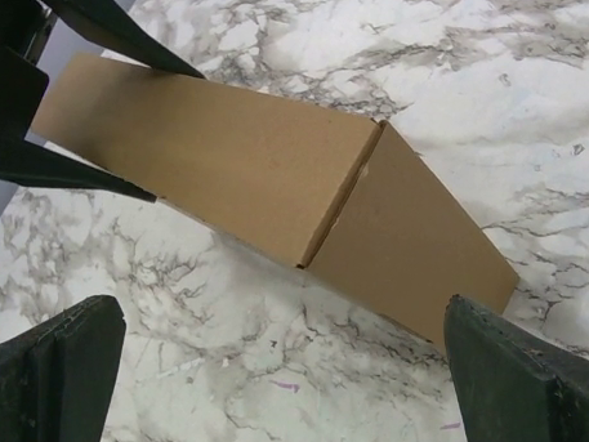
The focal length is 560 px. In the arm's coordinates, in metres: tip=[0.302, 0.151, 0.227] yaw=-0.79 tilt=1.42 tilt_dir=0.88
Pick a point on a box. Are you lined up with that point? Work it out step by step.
Box: pixel (295, 174)
Where the gripper would land if lowered vertically: (499, 433)
Error right in the picture ≈ -0.014 m
Error up in the picture ≈ 0.066 m
Picture right, in the arm's axes = (cos(yaw), sin(yaw)) = (cos(-0.79), sin(-0.79)) = (0.704, -0.710)
Picture up, in the arm's axes = (-sin(yaw), cos(yaw)) = (0.710, 0.704)
Move = error right × picture right + error up × picture up = -0.014 × (0.704, -0.710) + 0.066 × (0.710, 0.704) = (0.037, 0.056) m
Target = tip + move = (0.302, 0.151) + (0.037, 0.056) = (0.339, 0.207) m
Distance to move = √(0.037² + 0.056²) = 0.067 m
Lined up (within 0.02 m)? 0.067 ≥ 0.02, so no
